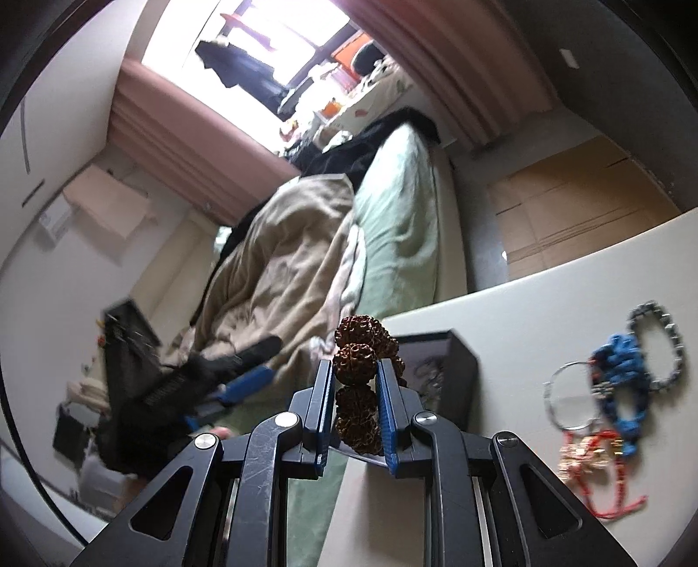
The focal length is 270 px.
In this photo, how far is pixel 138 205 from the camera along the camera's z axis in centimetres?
164.8

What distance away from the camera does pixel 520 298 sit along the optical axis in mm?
225

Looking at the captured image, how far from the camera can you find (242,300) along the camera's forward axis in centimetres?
76.5

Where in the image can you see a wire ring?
(563, 401)

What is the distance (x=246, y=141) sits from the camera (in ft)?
4.917

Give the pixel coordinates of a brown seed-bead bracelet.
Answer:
[356, 356]

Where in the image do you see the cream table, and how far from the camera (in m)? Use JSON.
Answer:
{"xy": [545, 314], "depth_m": 0.195}

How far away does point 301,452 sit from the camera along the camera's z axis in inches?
2.73

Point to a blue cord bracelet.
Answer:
[620,384]

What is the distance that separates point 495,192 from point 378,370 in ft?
3.862

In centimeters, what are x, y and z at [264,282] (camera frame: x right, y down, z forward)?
(-20.0, -4.0, 59.0)

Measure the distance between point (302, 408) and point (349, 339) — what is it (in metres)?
0.048

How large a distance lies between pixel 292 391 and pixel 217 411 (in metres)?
0.187

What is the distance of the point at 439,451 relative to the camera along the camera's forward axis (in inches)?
2.47

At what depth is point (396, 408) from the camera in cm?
8.4

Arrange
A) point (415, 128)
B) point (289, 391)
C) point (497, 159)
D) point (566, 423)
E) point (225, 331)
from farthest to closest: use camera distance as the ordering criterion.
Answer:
point (497, 159) → point (415, 128) → point (225, 331) → point (289, 391) → point (566, 423)

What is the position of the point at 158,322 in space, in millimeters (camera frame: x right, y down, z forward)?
(-1535, 179, 1716)

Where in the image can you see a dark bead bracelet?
(668, 345)

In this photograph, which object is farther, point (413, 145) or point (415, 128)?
point (415, 128)

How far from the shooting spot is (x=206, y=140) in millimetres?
1473

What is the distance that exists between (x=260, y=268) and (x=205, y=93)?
1822 mm

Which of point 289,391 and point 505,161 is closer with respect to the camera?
point 289,391
